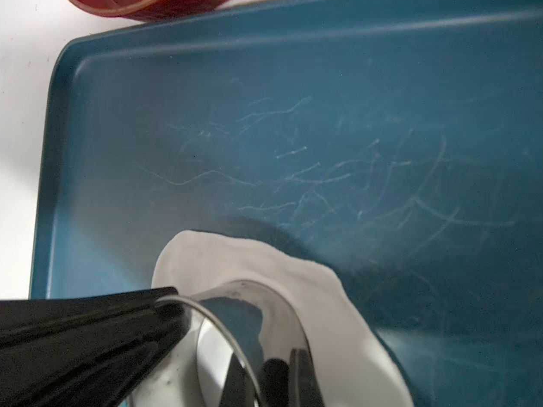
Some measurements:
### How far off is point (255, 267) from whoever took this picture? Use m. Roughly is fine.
0.12 m

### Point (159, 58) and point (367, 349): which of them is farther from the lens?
point (159, 58)

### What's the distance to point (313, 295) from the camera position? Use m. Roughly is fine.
0.11 m

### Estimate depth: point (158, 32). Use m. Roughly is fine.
0.16 m

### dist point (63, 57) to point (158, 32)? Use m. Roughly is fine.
0.11 m

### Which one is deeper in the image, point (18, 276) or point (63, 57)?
point (18, 276)

